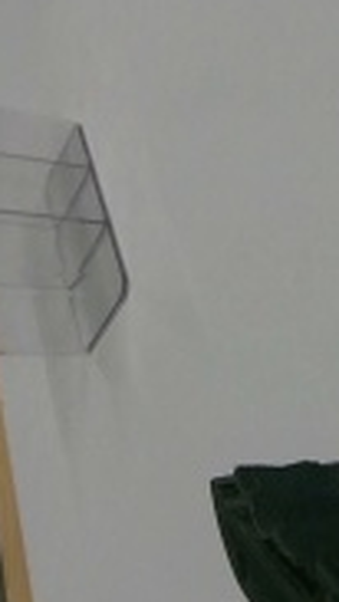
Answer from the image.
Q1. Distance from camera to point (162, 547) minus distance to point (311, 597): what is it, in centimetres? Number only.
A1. 24.6

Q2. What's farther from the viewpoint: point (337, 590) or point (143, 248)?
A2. point (143, 248)

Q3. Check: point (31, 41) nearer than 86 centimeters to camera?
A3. Yep

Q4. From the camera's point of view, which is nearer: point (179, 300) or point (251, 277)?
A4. point (251, 277)

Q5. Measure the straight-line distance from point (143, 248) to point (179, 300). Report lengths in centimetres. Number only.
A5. 4.2

